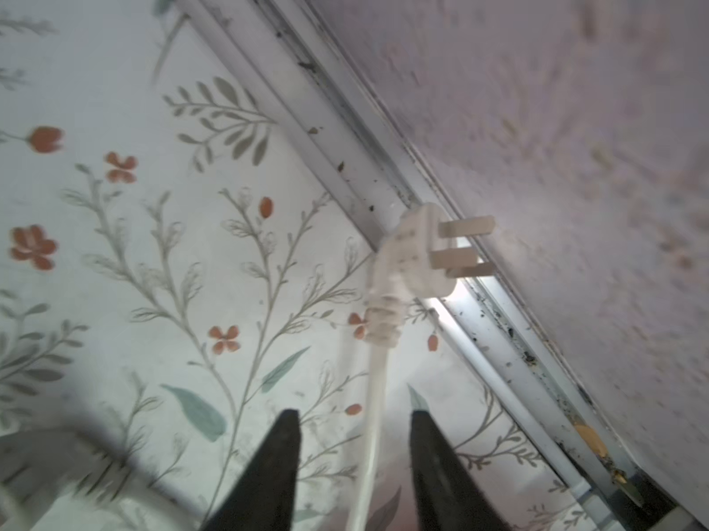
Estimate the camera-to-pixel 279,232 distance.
12.7 cm
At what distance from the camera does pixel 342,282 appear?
13.5 cm
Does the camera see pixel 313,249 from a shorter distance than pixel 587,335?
Yes
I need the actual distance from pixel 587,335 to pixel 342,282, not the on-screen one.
13.7 cm
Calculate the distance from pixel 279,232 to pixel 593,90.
10.8 cm
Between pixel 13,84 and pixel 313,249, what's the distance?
12.1 cm
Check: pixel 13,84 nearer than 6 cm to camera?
No
